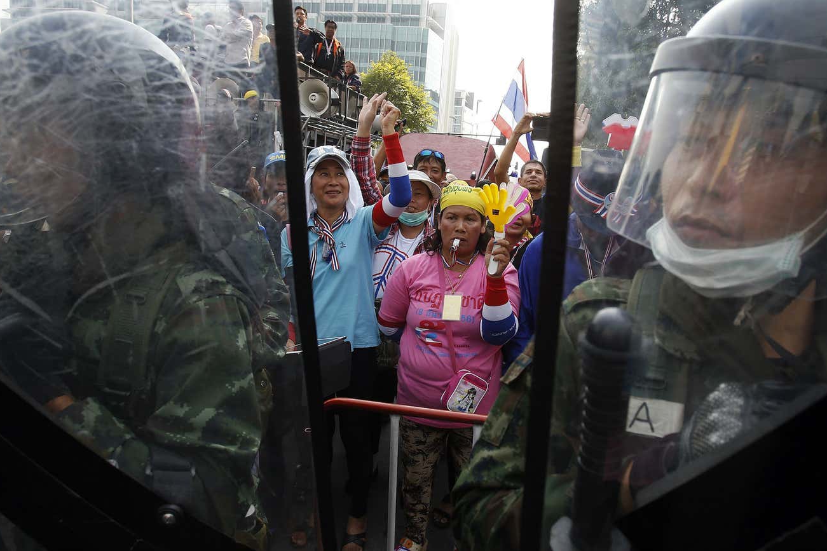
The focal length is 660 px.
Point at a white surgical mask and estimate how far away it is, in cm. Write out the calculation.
Pixel: (727, 262)
Endpoints: (656, 256), (798, 270)
Span in the image = √((798 - 656)² + (270 - 256)²) = 143 px
Physical span ≈ 15.9 cm
Depth = focal length × physical span / span in the image = 660 × 15.9 / 143 = 73.4 cm
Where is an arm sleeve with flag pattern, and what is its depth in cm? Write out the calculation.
Pixel: (396, 185)
Endpoints: (388, 225), (398, 135)
Span in the image = √((398 - 388)² + (225 - 135)²) = 91 px
Physical span ≈ 32.5 cm
Depth = focal length × physical span / span in the image = 660 × 32.5 / 91 = 235.7 cm
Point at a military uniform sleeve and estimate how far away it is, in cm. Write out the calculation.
Pixel: (508, 435)
Endpoints: (476, 549), (600, 278)
Span in the image = √((600 - 476)² + (549 - 278)²) = 298 px
Physical span ≈ 40.2 cm
Depth = focal length × physical span / span in the image = 660 × 40.2 / 298 = 89.0 cm
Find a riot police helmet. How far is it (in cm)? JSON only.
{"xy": [81, 115], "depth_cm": 76.0}
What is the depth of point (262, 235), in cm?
84.3
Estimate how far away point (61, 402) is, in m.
0.789
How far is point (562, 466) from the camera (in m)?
0.726
